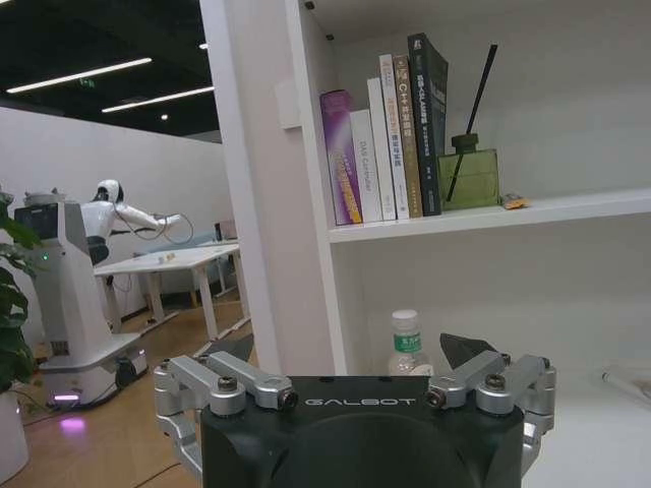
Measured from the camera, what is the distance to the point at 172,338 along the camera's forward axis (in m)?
3.651

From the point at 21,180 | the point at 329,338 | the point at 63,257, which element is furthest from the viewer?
the point at 21,180

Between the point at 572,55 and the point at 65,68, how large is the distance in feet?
24.063

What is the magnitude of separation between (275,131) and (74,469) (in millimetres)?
2030

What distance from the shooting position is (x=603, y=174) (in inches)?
27.62

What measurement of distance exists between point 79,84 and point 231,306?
4.342m

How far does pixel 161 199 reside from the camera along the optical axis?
5080 mm

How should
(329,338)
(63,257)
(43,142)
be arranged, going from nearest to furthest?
(329,338), (63,257), (43,142)

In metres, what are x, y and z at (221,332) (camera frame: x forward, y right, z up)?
(3.618, -0.957, -0.762)

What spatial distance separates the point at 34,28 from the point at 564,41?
675.5cm

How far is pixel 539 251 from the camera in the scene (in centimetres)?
74.8

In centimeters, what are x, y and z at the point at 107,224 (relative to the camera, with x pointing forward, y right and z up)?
(281.0, -155.2, 17.6)

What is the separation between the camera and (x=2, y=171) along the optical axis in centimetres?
330.5

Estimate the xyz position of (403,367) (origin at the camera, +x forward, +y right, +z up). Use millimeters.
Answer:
(605, 116, -180)

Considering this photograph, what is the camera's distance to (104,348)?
2.618 meters

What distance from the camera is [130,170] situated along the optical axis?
467.7 cm

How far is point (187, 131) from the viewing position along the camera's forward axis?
20.482ft

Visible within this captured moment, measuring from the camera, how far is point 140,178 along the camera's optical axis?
479.6 cm

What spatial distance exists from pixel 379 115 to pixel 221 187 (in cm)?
607.6

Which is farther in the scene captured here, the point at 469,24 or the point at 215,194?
the point at 215,194

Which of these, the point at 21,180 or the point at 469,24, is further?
the point at 21,180

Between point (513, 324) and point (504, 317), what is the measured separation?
0.022 metres

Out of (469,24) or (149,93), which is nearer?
(469,24)
